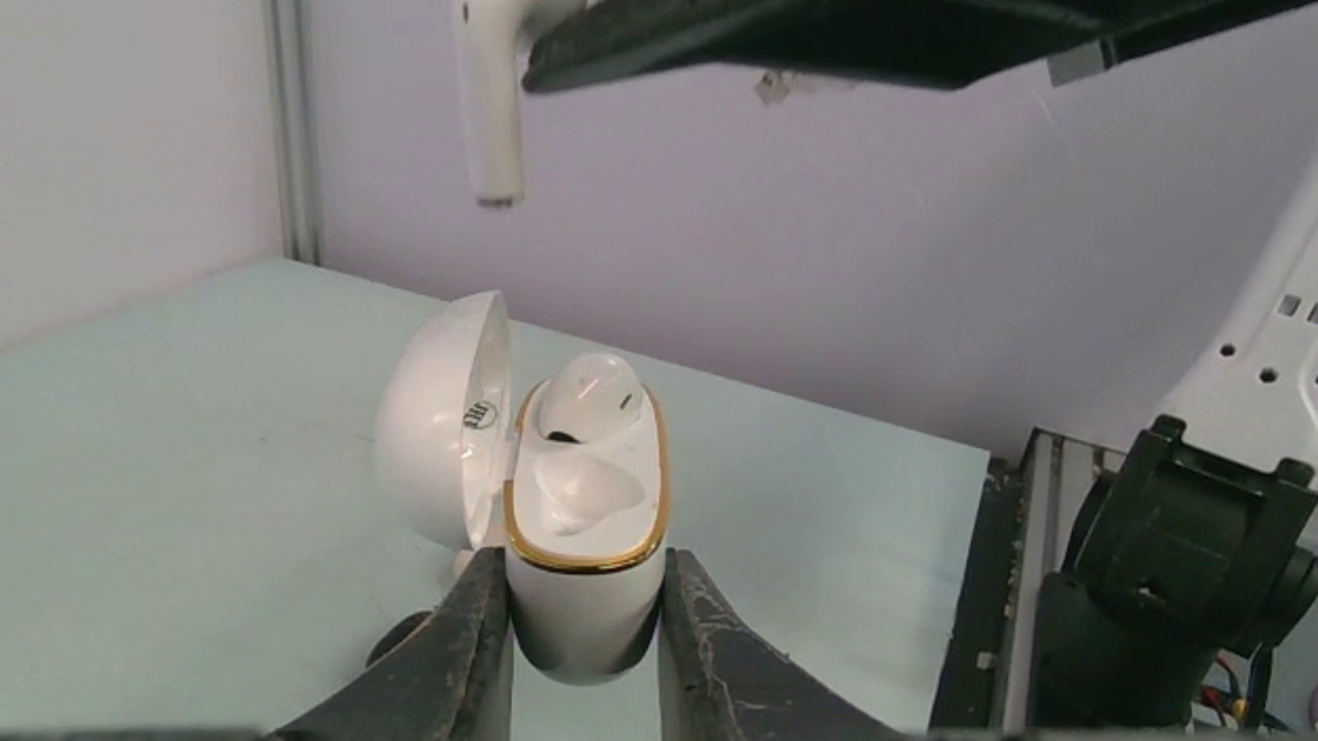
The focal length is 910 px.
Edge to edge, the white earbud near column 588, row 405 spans 1.6 centimeters.
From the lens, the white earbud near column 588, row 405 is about 13.8 centimeters away.
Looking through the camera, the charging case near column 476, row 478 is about 12.0 centimeters away.
